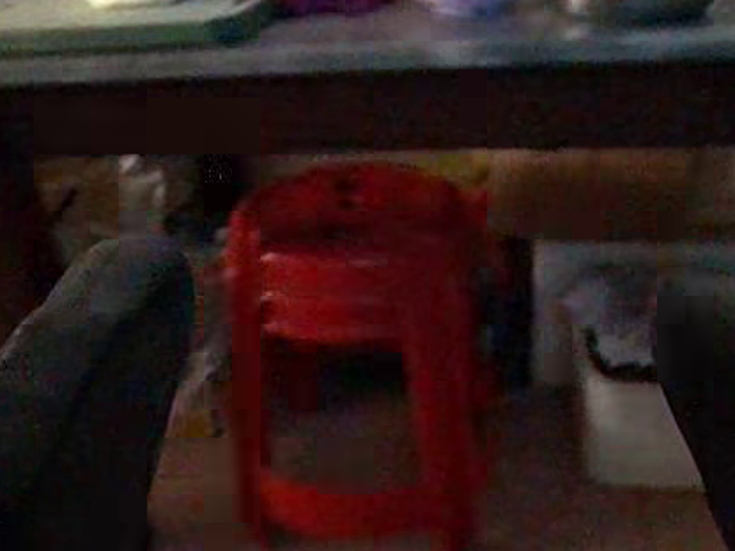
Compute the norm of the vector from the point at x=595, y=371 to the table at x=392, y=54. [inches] 22.8 inches.
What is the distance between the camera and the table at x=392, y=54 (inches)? 20.9 inches.
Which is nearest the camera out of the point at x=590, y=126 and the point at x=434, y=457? The point at x=590, y=126.
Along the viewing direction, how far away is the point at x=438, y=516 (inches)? 36.9 inches.
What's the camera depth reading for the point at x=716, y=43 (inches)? 19.5 inches.
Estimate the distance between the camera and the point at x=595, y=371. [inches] 37.1 inches.
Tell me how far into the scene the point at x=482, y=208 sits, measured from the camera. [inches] 43.4 inches.
